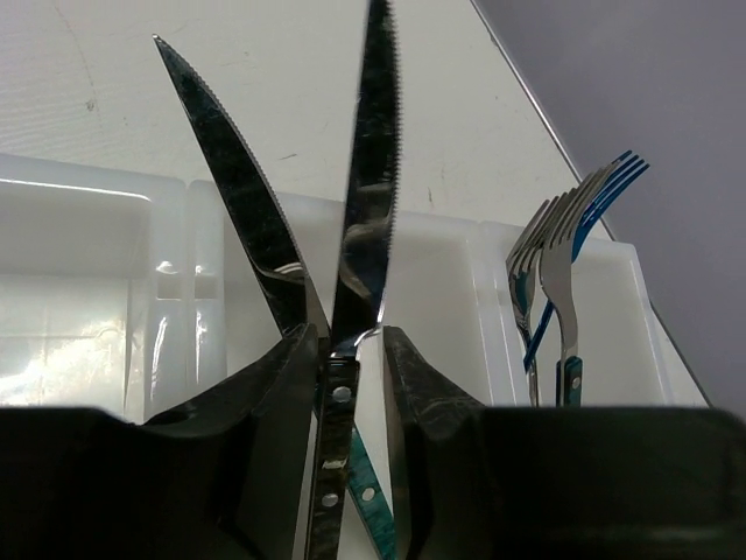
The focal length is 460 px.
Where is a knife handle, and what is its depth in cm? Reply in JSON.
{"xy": [343, 372], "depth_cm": 14.0}
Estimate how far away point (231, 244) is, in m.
0.147
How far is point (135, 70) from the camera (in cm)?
22.5
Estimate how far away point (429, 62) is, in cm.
34.0
